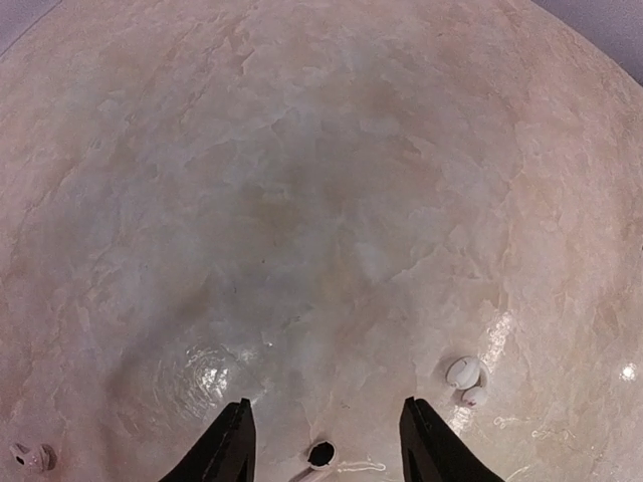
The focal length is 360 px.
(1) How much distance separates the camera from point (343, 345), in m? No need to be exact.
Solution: 0.17 m
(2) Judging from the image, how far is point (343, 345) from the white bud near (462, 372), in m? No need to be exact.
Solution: 0.06 m
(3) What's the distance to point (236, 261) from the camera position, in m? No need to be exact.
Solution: 0.18 m
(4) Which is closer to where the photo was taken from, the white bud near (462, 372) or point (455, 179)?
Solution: the white bud near (462, 372)
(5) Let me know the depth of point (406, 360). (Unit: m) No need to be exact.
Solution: 0.17 m
